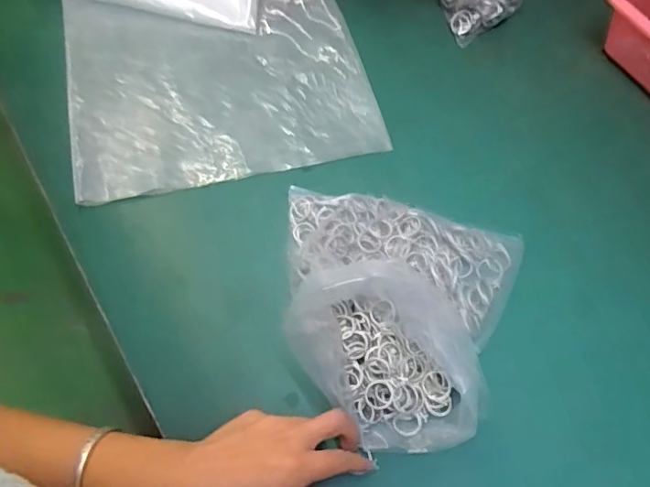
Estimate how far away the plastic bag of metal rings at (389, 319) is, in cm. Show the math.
Edge pixels: (389, 198), (390, 451)
Physical span: about 21.0 cm
Span in the image = sqrt((390 - 389)^2 + (451 - 198)^2) = 253 px
Focal length: about 540 px
Depth = focal length * physical span / span in the image = 540 * 21.0 / 253 = 44.8 cm
